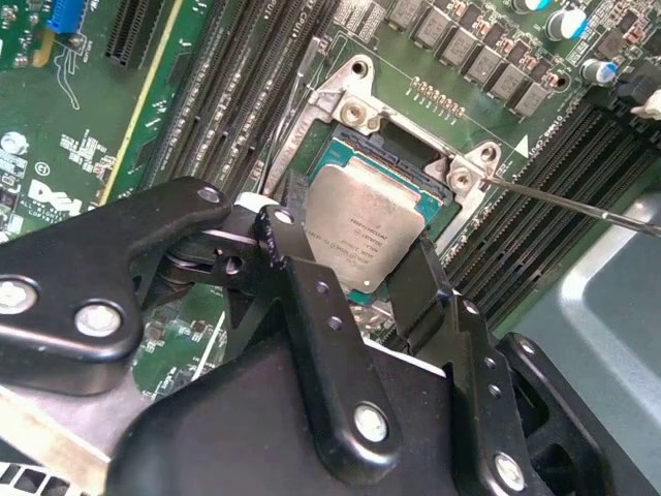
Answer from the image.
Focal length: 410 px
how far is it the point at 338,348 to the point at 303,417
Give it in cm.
Approximately 1.3 centimeters.
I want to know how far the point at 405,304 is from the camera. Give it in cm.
That's 13.8 centimeters.
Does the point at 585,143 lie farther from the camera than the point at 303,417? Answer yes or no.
yes
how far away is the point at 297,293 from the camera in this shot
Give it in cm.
It's roughly 8.1 centimeters from the lens.
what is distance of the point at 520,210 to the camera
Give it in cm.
The point at 520,210 sits about 16.2 centimeters away.
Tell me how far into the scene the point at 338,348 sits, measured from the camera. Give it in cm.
That's 7.2 centimeters.
